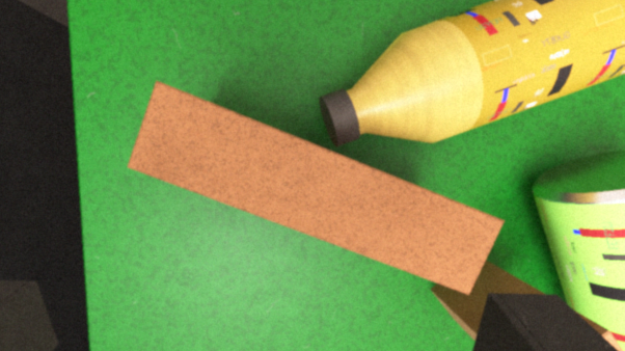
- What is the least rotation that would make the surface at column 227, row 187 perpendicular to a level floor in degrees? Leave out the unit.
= 90
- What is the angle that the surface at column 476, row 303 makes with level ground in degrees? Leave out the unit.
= 90
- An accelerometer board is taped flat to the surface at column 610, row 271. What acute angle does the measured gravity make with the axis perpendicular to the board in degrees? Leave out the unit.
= 59
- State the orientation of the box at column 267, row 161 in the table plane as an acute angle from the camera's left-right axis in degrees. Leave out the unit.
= 22
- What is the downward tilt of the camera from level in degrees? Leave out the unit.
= 81
